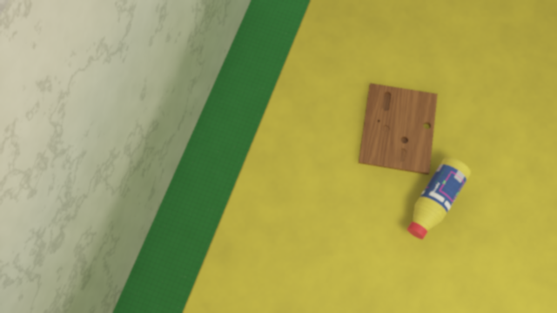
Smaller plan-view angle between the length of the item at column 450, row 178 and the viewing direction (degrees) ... 33°
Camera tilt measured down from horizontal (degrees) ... 71°
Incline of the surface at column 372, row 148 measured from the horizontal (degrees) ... 0°
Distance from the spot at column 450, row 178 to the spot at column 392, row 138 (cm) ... 12 cm
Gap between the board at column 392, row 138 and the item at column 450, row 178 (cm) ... 1 cm
